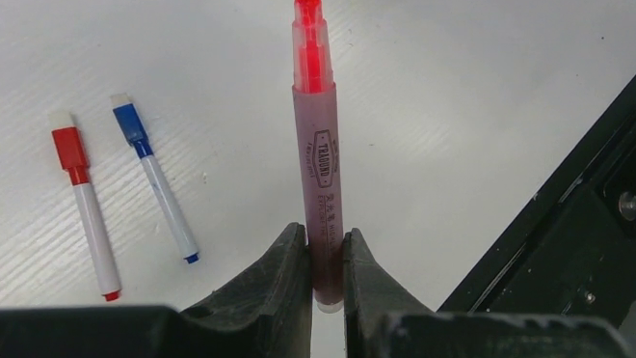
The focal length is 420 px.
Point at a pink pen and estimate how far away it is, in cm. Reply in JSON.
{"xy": [314, 88], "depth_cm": 9.9}
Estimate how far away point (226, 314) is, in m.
0.072
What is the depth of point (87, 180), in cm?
24.6
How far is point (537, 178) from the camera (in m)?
0.390
